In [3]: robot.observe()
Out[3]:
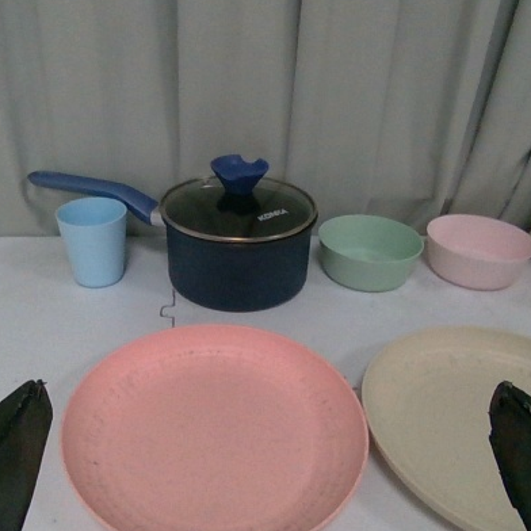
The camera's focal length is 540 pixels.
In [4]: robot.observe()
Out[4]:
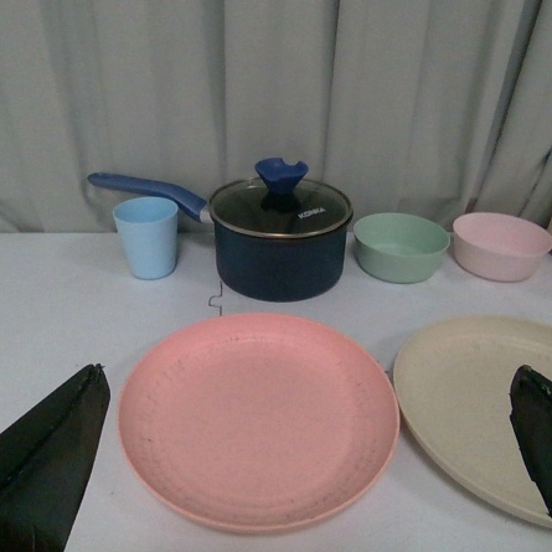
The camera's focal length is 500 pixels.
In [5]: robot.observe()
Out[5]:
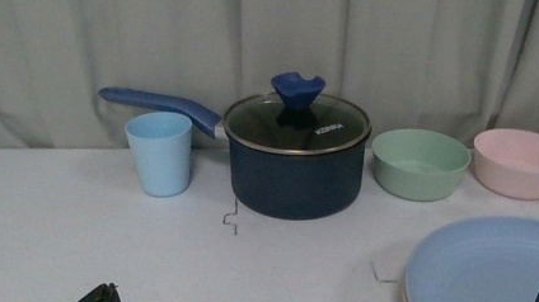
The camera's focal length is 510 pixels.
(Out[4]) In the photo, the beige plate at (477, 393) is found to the right of the gripper.
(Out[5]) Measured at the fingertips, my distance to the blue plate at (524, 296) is 416 millimeters.
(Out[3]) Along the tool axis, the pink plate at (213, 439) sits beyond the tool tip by 222 millimeters.
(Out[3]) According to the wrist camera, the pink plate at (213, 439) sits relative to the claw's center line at 254 millimeters down.
